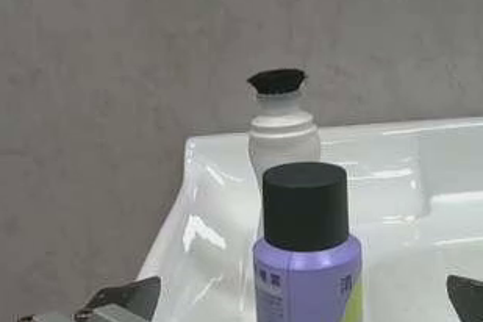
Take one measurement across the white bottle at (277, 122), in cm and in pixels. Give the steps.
Physical size ≈ 3.6 cm
Opposite edges: (250, 129), (311, 115)
Apparent size = √((311 − 250)² + (129 − 115)²) = 63 px
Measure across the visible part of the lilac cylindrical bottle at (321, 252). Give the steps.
Physical size ≈ 4.2 cm
Opposite edges: (254, 252), (361, 252)
Apparent size = 361 − 254 = 107 px
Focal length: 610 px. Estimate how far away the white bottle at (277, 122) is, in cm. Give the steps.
Depth = focal length × physical size ÷ apparent size = 610 × 3.6 ÷ 63 = 34.9 cm
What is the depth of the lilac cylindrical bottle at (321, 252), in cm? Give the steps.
Depth = focal length × physical size ÷ apparent size = 610 × 4.2 ÷ 107 = 23.9 cm
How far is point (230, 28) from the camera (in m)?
0.56
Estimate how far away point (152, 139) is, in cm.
58.6
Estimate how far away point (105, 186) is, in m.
0.60
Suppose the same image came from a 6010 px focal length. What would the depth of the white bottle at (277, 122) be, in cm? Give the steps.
Depth = focal length × physical size ÷ apparent size = 6010 × 3.6 ÷ 63 = 343.4 cm
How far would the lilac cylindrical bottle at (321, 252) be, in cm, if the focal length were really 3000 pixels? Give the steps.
Depth = focal length × physical size ÷ apparent size = 3000 × 4.2 ÷ 107 = 117.8 cm
